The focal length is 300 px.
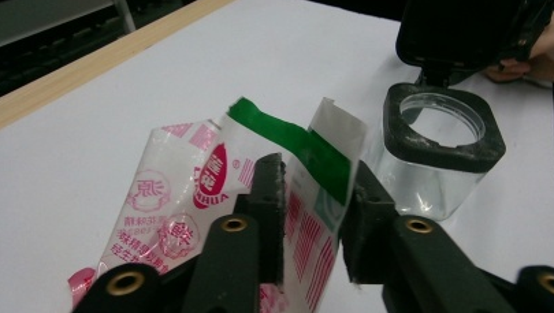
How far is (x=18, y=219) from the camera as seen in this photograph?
242 mm

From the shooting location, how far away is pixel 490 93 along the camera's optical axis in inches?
14.15

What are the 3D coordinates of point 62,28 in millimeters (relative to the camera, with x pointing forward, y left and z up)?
(1836, 1315, 788)

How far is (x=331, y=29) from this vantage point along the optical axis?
470 millimetres

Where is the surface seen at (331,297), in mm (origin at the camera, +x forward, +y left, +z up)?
(203, -38, -97)

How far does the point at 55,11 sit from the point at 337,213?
1948mm

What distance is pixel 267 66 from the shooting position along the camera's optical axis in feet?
1.305

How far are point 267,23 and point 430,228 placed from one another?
0.474 m

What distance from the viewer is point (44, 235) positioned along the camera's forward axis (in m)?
0.232

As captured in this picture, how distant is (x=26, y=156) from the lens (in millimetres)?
288

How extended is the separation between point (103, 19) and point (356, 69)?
7.150ft

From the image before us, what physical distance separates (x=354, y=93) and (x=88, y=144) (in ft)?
0.973

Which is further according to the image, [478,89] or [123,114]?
[478,89]

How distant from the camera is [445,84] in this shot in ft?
0.769

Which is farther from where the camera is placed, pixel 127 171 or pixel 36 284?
pixel 127 171

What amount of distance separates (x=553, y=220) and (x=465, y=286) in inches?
10.88

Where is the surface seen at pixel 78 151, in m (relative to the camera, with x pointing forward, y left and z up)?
(0.293, 0.195, 0.005)

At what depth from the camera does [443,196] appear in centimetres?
21.7

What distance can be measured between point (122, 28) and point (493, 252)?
2323 mm

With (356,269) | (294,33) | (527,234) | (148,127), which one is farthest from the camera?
(294,33)

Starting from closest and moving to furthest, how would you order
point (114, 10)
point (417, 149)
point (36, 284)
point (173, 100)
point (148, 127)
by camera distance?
point (417, 149) < point (36, 284) < point (148, 127) < point (173, 100) < point (114, 10)

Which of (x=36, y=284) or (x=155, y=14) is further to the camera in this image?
(x=155, y=14)

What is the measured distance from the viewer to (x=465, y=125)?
210mm
